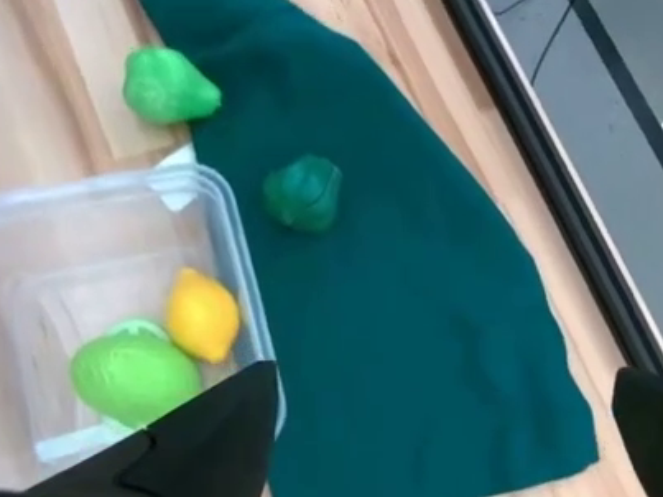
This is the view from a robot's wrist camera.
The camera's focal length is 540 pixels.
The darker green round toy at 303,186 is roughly 4.9 cm across.
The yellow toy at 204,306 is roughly 4.3 cm across.
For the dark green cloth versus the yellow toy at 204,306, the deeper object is the dark green cloth.
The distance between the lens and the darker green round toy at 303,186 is 34.9 cm.
